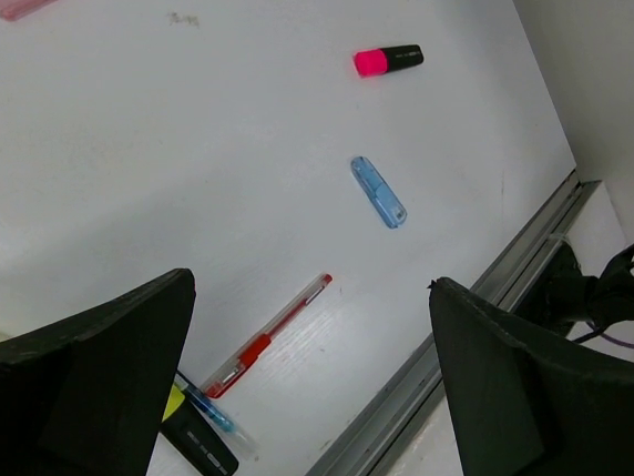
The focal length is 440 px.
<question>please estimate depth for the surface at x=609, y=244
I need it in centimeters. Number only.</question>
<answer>74.7</answer>
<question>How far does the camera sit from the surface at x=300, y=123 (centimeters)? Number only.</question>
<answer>41.7</answer>
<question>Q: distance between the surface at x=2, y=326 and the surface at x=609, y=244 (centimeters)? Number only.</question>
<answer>85.5</answer>
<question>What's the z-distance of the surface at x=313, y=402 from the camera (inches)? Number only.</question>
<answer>15.4</answer>
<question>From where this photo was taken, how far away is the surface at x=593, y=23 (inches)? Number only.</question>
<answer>26.2</answer>
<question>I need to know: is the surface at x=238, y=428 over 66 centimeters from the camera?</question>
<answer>Nope</answer>
